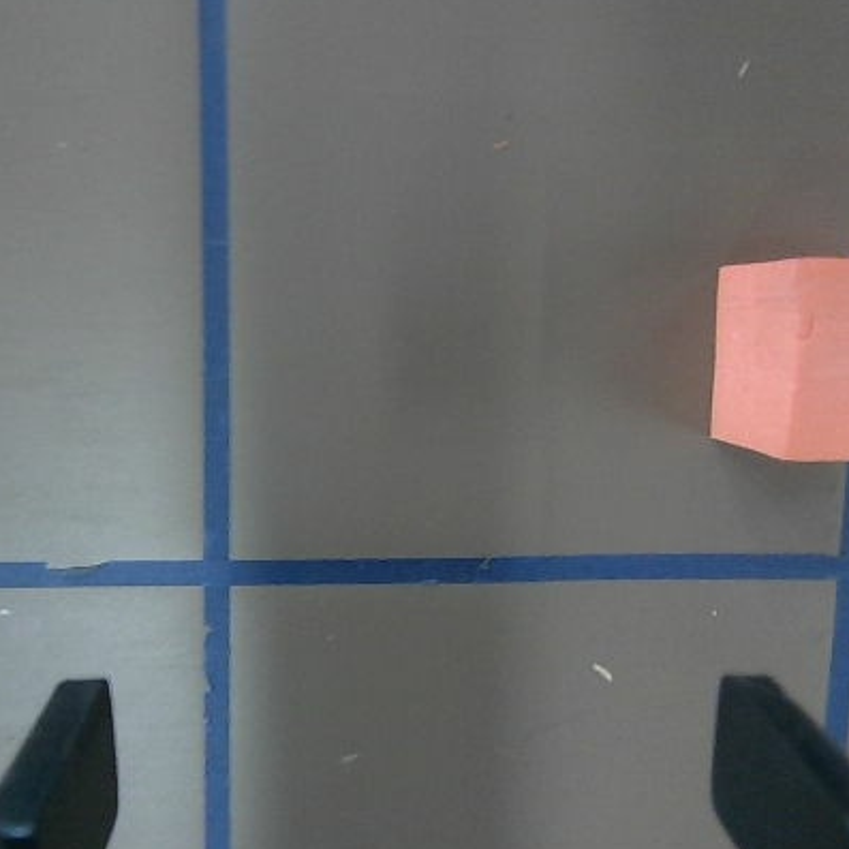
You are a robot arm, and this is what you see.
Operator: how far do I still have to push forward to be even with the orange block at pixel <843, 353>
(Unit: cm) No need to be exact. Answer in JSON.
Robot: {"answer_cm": 16}
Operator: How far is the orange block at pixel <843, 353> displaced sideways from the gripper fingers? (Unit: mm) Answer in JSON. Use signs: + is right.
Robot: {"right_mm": 141}
